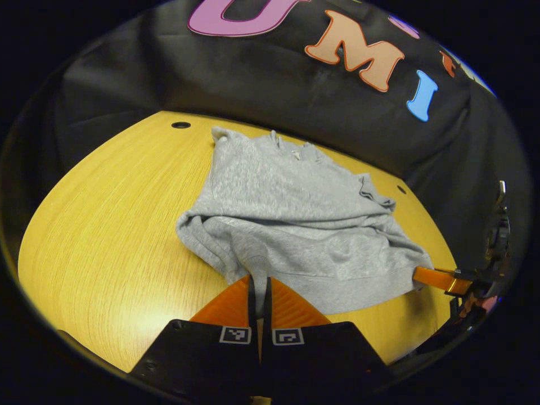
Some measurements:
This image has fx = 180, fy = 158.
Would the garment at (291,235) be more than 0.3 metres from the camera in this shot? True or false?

false

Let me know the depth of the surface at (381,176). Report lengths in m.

0.577 metres

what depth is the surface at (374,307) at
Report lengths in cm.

17.3 centimetres

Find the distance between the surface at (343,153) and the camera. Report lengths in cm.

59.1 centimetres

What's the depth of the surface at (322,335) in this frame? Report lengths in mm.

58 millimetres

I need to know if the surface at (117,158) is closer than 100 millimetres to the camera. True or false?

false

